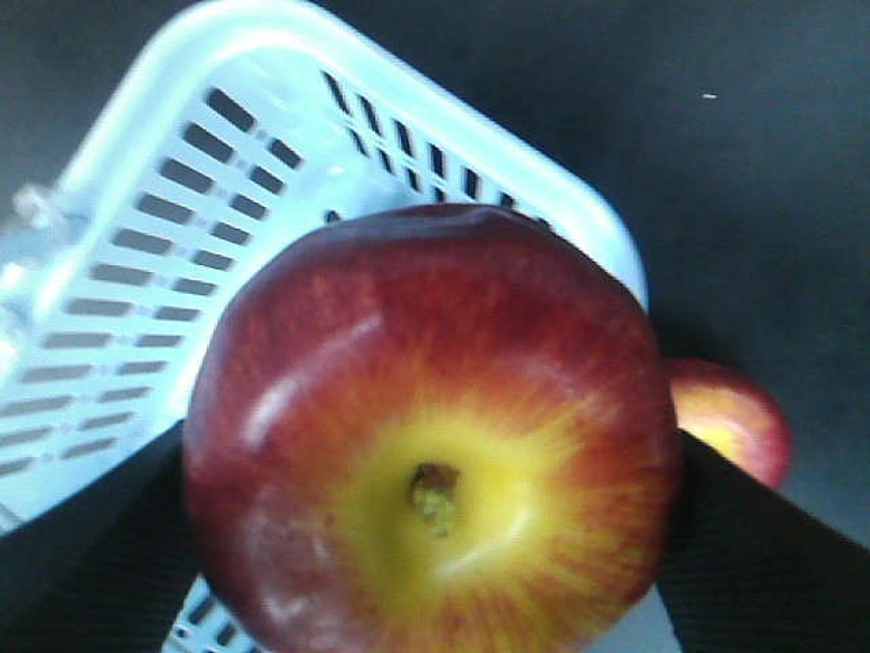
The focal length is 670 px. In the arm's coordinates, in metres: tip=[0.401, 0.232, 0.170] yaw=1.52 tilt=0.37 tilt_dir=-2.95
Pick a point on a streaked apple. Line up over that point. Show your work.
Streaked apple: pixel (721, 404)
Where the gripper would land: (438, 472)
Error right in the picture ≈ 0.116 m
Error up in the picture ≈ -0.014 m, after correcting for the viewing angle (in raw pixels, the point is above the landing spot)
Picture right, in the arm's axes = (cos(yaw), sin(yaw)) = (cos(1.52), sin(1.52)) = (0.051, 0.999)
Picture up, in the arm's axes = (-sin(yaw), cos(yaw)) = (-0.999, 0.051)
Move = error right × picture right + error up × picture up = 0.116 × (0.051, 0.999) + (-0.014) × (-0.999, 0.051) = (0.020, 0.115) m
Target = tip + move = (0.401, 0.232) + (0.020, 0.115) = (0.421, 0.347) m
Distance to move = √(0.020² + 0.115²) = 0.117 m
Lined up before moving (within 0.02 m)? 0.117 ≥ 0.02, so no
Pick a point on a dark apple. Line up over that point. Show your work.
Dark apple: pixel (432, 442)
Where the gripper would land: (438, 472)
Error right in the picture ≈ 0.000 m
Error up in the picture ≈ 0.011 m
Picture right, in the arm's axes = (cos(yaw), sin(yaw)) = (cos(1.52), sin(1.52)) = (0.051, 0.999)
Picture up, in the arm's axes = (-sin(yaw), cos(yaw)) = (-0.999, 0.051)
Move = error right × picture right + error up × picture up = 0.000 × (0.051, 0.999) + 0.011 × (-0.999, 0.051) = (-0.011, 0.001) m
Target = tip + move = (0.401, 0.232) + (-0.011, 0.001) = (0.390, 0.233) m
Distance to move = √((-0.011)² + 0.001²) = 0.011 m
Lined up before moving (within 0.02 m)? 0.011 < 0.02, so yes
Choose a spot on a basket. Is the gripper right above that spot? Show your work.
Basket: pixel (261, 123)
Where the gripper would land: (438, 472)
Error right in the picture ≈ -0.091 m
Error up in the picture ≈ 0.105 m
Picture right, in the arm's axes = (cos(yaw), sin(yaw)) = (cos(1.52), sin(1.52)) = (0.051, 0.999)
Picture up, in the arm's axes = (-sin(yaw), cos(yaw)) = (-0.999, 0.051)
Move = error right × picture right + error up × picture up = -0.091 × (0.051, 0.999) + 0.105 × (-0.999, 0.051) = (-0.110, -0.086) m
Target = tip + move = (0.401, 0.232) + (-0.110, -0.086) = (0.291, 0.146) m
Distance to move = √((-0.110)² + (-0.086)²) = 0.140 m
Lined up (within 0.02 m)? 0.140 ≥ 0.02, so no
